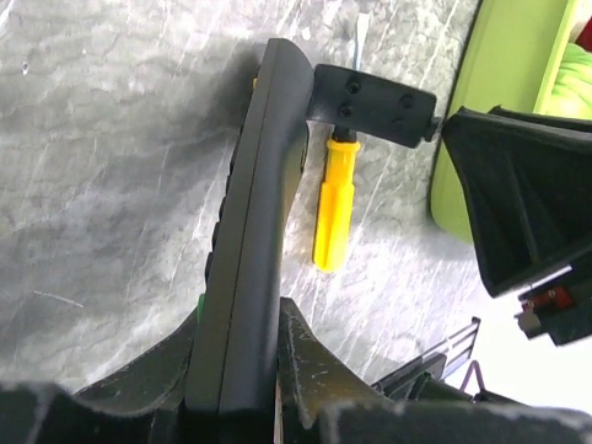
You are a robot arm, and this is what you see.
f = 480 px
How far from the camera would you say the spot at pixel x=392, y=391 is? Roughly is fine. 0.49m.
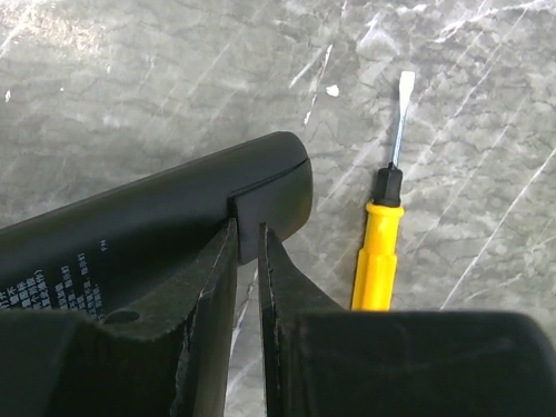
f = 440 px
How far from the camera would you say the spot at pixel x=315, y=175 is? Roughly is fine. 0.22m.
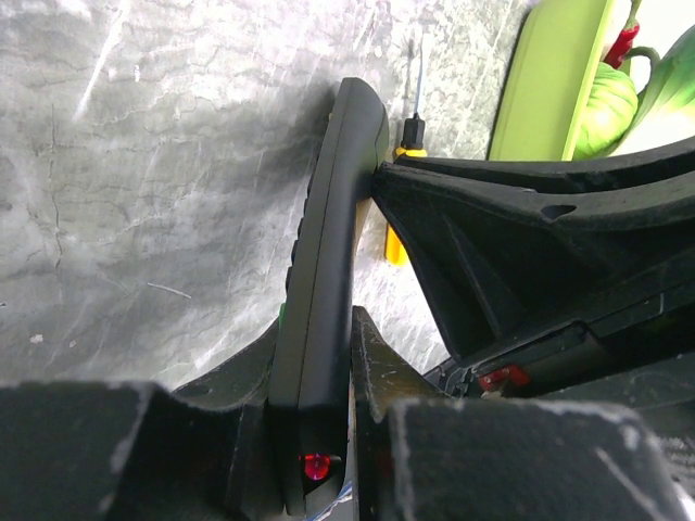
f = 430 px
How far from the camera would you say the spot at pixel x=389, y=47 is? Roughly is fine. 0.24m.
